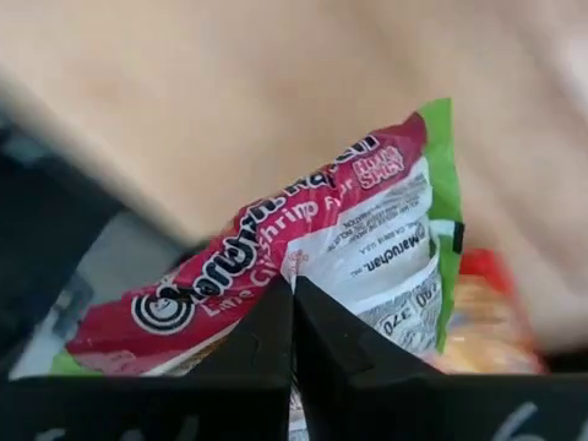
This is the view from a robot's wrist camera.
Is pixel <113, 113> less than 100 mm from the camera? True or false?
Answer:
False.
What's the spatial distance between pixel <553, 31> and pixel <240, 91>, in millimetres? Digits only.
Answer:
115
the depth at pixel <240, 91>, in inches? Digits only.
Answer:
6.8
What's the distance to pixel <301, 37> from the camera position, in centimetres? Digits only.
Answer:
15.4
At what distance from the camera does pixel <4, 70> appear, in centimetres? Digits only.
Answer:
18.1
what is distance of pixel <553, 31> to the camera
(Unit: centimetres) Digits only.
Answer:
14.4
